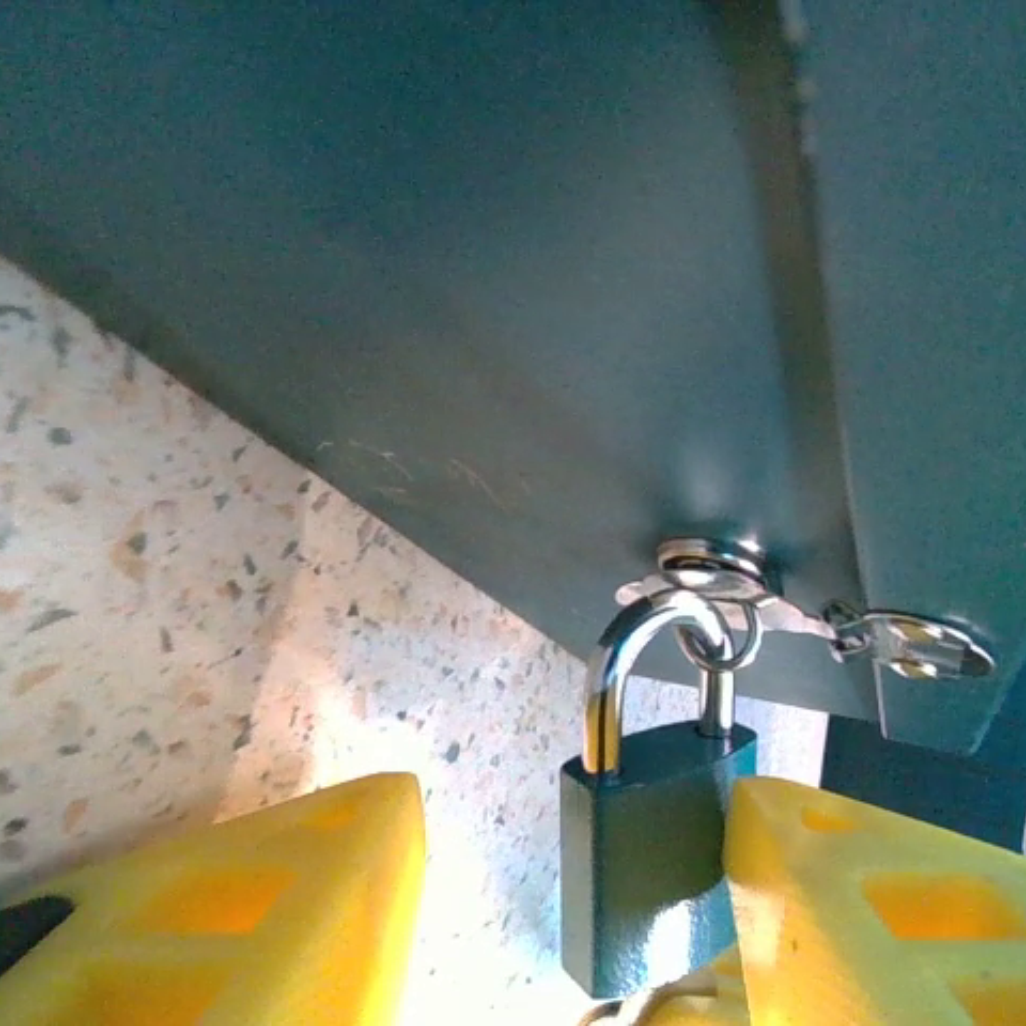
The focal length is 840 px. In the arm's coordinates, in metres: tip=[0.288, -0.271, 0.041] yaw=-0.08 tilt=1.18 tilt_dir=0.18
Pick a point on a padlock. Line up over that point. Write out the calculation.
Padlock: pixel (644, 800)
Going straight down, the gripper lands at: (573, 817)
Gap right in the picture: about -0.001 m
Gap up in the picture: about 0.006 m
Picture right, in the arm's axes = (cos(yaw), sin(yaw)) = (cos(-0.08), sin(-0.08)) = (0.997, -0.080)
Picture up, in the arm's axes = (-sin(yaw), cos(yaw)) = (0.080, 0.997)
Move = gap right * picture right + gap up * picture up = -0.001 * (0.997, -0.080) + 0.006 * (0.080, 0.997) = (-0.001, 0.006) m
Target = tip + move = (0.288, -0.271) + (-0.001, 0.006) = (0.287, -0.265) m
Length of the move = sqrt((-0.001)^2 + 0.006^2) = 0.006 m
Already lined up (within 0.02 m)? 0.006 < 0.02, so yes
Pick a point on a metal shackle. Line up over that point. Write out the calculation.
Metal shackle: pixel (640, 620)
Going straight down, the gripper lands at: (573, 817)
Gap right in the picture: about 0.002 m
Gap up in the picture: about 0.024 m
Picture right, in the arm's axes = (cos(yaw), sin(yaw)) = (cos(-0.08), sin(-0.08)) = (0.997, -0.080)
Picture up, in the arm's axes = (-sin(yaw), cos(yaw)) = (0.080, 0.997)
Move = gap right * picture right + gap up * picture up = 0.002 * (0.997, -0.080) + 0.024 * (0.080, 0.997) = (0.004, 0.024) m
Target = tip + move = (0.288, -0.271) + (0.004, 0.024) = (0.292, -0.247) m
Length of the move = sqrt(0.004^2 + 0.024^2) = 0.024 m
Already lined up (within 0.02 m)? 0.024 >= 0.02, so no
